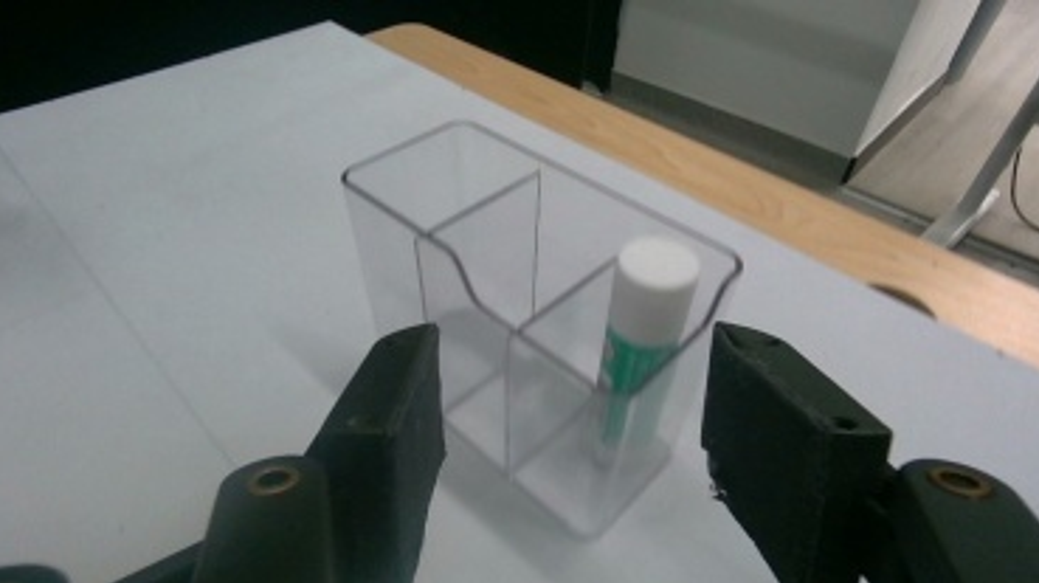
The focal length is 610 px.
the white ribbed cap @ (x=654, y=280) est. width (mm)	23
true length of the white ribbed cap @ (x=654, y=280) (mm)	33
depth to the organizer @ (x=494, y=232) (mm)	220
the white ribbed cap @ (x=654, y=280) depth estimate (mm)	179
